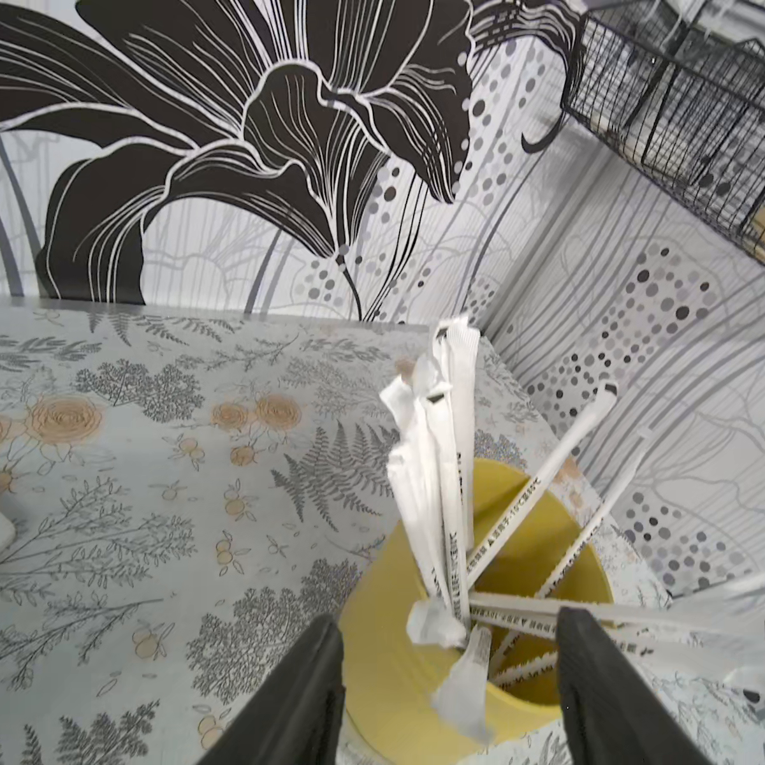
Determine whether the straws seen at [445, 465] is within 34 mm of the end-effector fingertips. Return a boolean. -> false
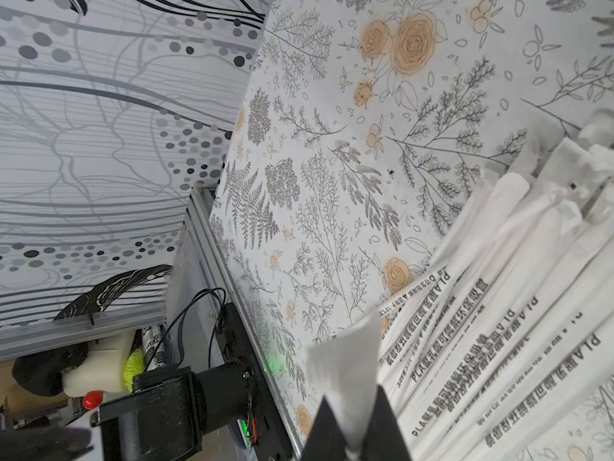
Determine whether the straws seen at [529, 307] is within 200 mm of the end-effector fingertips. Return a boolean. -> true
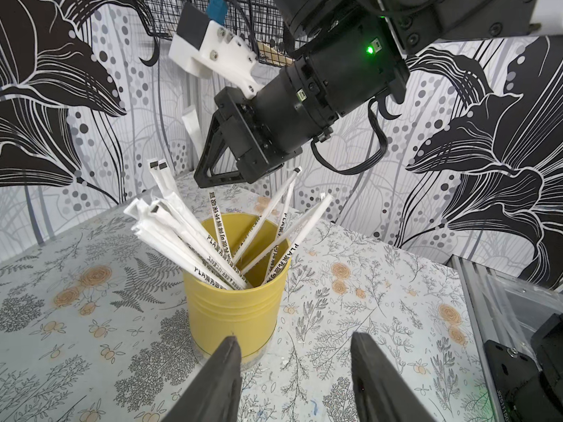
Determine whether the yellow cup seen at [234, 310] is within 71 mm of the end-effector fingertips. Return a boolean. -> false
